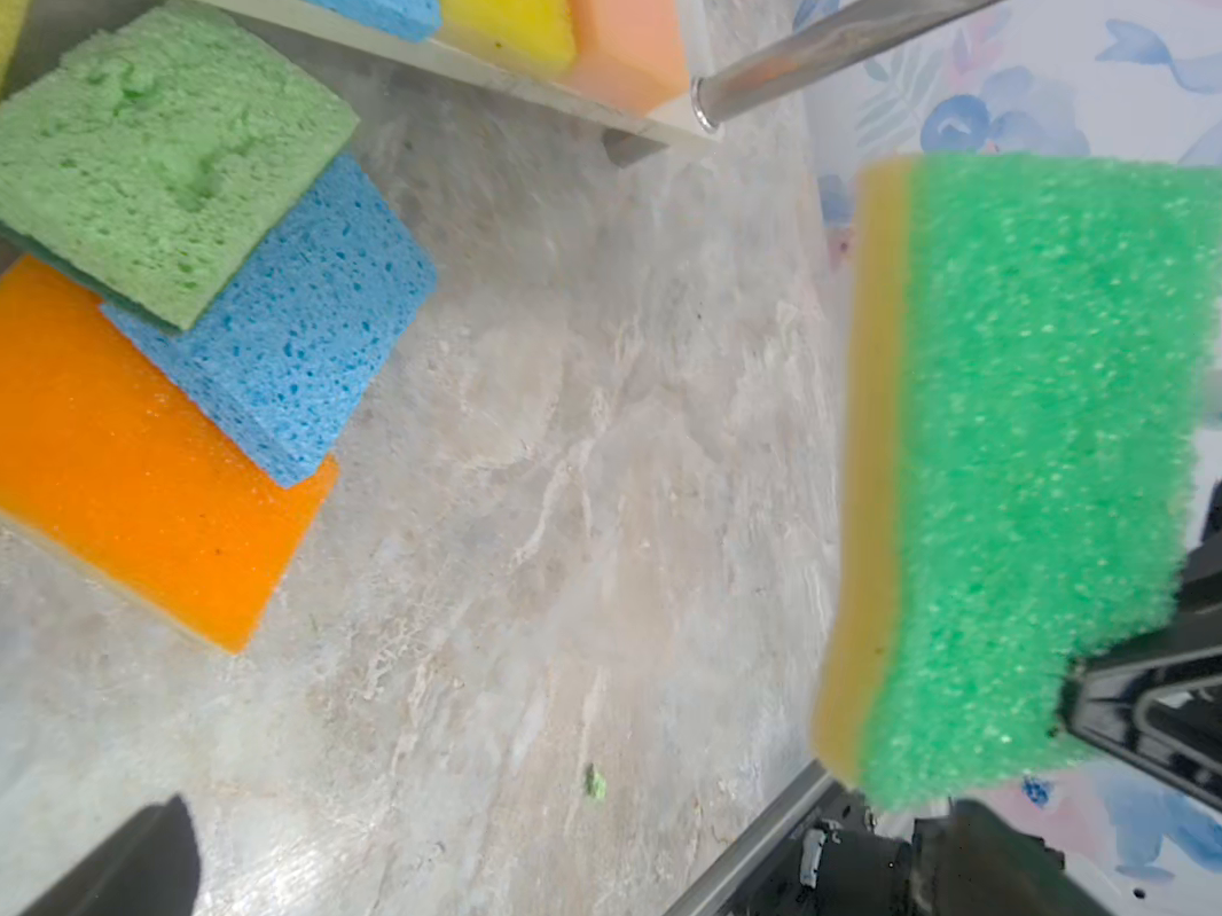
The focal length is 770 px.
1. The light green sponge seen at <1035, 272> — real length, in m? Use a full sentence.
The maximum extent of the light green sponge seen at <1035, 272> is roughly 0.11 m.
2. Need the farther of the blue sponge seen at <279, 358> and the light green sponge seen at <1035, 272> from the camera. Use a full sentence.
For the blue sponge seen at <279, 358> versus the light green sponge seen at <1035, 272>, the deeper object is the blue sponge.
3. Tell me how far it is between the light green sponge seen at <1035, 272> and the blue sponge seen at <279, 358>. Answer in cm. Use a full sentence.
Going straight from the light green sponge seen at <1035, 272> to the blue sponge seen at <279, 358> covers 22 cm.
